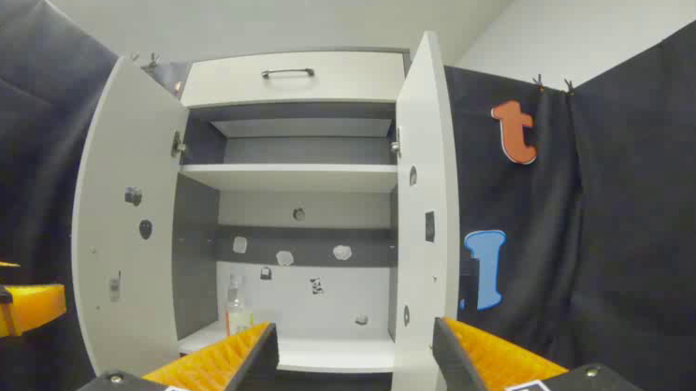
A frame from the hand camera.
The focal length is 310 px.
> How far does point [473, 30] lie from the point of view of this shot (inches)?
Its depth is about 81.1 in.
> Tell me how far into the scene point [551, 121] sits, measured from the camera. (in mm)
Depth: 1016 mm.
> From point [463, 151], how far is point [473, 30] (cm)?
The distance is about 194.6 cm.
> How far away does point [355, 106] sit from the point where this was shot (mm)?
Somewhere near 634 mm.
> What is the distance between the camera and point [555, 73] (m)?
About 1.184 m.
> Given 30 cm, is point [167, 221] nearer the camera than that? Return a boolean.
False
